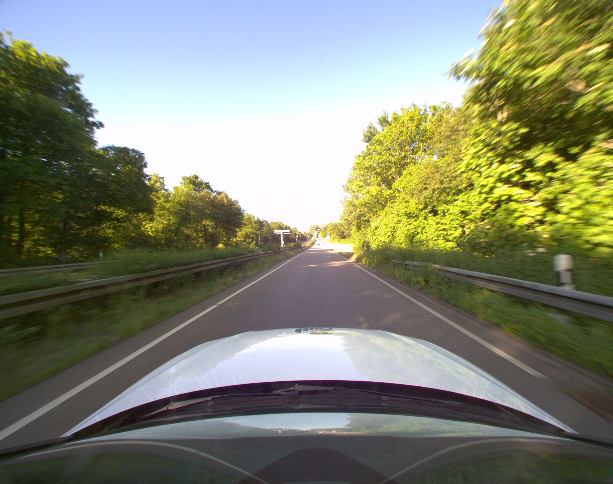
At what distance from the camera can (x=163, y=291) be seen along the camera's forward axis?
6.12m

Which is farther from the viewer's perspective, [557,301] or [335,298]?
[335,298]

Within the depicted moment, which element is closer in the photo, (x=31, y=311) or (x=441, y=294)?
(x=31, y=311)

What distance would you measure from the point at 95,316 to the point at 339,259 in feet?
59.1

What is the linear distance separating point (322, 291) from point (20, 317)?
612cm

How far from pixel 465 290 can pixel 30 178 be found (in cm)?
1638

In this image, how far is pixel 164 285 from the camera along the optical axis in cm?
621

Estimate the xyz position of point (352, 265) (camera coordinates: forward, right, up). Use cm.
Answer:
(1575, 283, -167)

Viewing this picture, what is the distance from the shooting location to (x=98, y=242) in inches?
644

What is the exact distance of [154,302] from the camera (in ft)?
18.5

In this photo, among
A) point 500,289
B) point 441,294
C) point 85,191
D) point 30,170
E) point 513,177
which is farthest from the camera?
point 85,191

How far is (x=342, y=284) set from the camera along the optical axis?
8.50 m

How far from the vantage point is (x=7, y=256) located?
11438 mm

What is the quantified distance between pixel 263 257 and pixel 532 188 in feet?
49.2

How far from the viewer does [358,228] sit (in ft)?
120

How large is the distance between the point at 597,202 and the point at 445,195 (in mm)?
6077

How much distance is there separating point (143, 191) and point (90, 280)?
15.7 m

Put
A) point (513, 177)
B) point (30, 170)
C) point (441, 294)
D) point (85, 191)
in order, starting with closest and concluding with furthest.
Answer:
point (441, 294), point (513, 177), point (30, 170), point (85, 191)

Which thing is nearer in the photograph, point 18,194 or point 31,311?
point 31,311

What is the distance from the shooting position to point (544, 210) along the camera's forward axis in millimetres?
6196

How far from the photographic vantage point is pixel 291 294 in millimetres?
6857

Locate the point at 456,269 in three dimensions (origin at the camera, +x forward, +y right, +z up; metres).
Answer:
(5.70, 3.62, -0.70)

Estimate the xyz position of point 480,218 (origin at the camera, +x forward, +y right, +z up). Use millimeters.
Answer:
(8987, 6653, 850)
